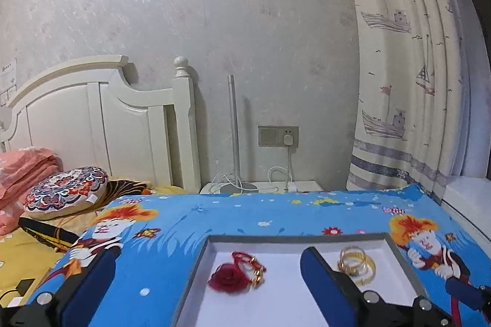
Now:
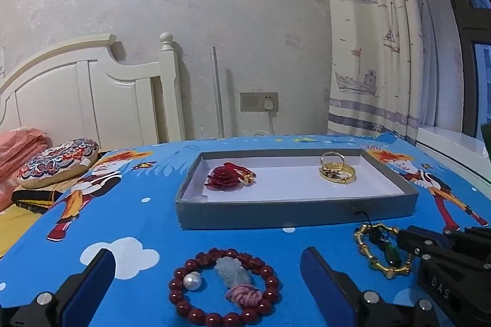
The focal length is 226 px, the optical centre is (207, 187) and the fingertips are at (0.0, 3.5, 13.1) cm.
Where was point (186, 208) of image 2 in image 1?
out of view
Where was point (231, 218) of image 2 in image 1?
out of view
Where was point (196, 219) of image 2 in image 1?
out of view
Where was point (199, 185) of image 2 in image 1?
[201, 283]
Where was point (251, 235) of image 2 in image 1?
out of view
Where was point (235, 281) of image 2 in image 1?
out of view
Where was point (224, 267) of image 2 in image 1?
out of view
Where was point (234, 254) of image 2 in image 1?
out of view
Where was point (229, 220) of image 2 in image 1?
out of view
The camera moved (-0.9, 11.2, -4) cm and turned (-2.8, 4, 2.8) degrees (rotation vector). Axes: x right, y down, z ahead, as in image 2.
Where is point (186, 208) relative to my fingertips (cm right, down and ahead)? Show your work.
Match in image 1: out of view, so can't triangulate
Depth by eye ≈ 22.1 cm
Right of the camera = (x − centre x) × depth / focal length = (186 − 207) × 22.1 / 226 = -2.1 cm
Down from the camera = (y − centre y) × depth / focal length = (208 − 187) × 22.1 / 226 = 2.1 cm
From the fingertips = (right, down, depth) − fingertips = (-2.1, 2.1, 22.1) − (0.0, 3.5, 13.1) = (-2.1, -1.4, 9.0) cm
Between the fingers? no
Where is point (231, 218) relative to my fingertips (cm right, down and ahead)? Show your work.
Match in image 1: out of view, so can't triangulate
Depth by eye ≈ 22.1 cm
Right of the camera = (x − centre x) × depth / focal length = (231 − 207) × 22.1 / 226 = 2.3 cm
Down from the camera = (y − centre y) × depth / focal length = (218 − 187) × 22.1 / 226 = 3.0 cm
From the fingertips = (right, down, depth) − fingertips = (2.3, 3.0, 22.1) − (0.0, 3.5, 13.1) = (2.3, -0.5, 9.0) cm
Between the fingers? no
